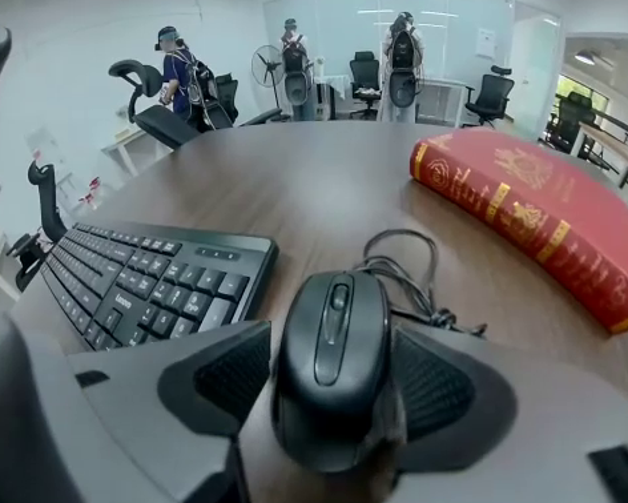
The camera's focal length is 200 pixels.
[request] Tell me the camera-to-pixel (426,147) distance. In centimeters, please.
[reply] 18.1 centimetres
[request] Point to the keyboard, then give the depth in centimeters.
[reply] (144,277), 13.9 centimetres
